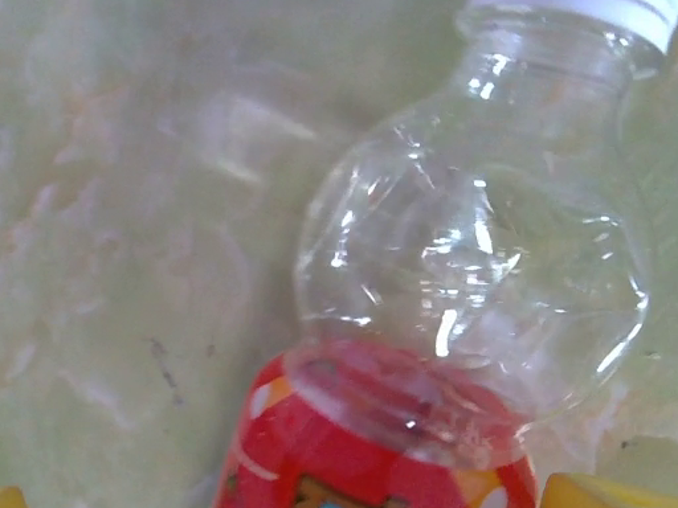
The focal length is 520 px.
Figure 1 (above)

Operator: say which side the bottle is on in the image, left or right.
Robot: Right
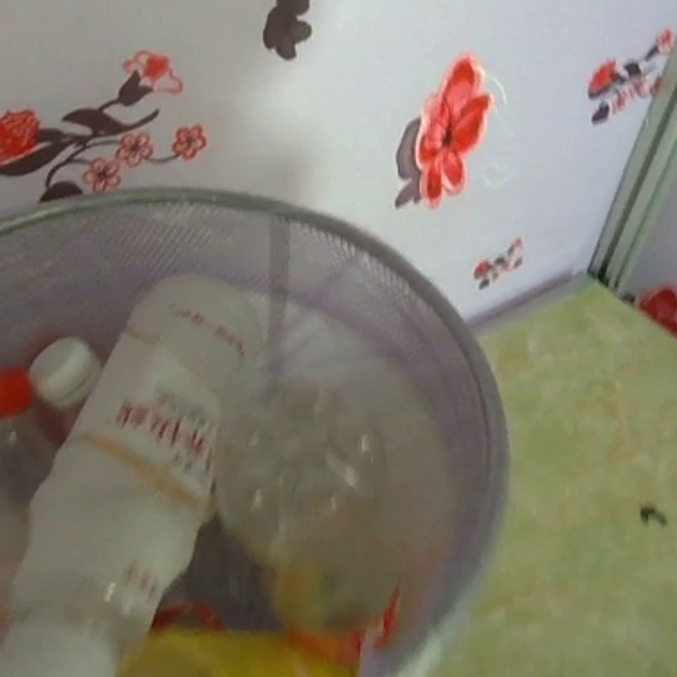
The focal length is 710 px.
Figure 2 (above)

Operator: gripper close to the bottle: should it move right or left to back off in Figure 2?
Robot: Right
